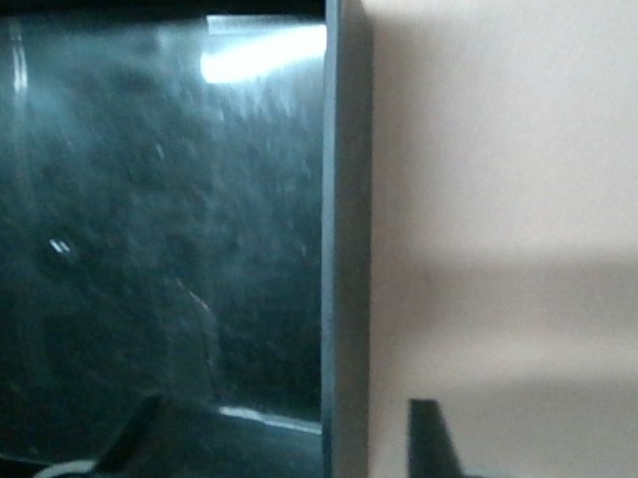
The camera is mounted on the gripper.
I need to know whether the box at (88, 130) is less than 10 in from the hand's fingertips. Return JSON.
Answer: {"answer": true}
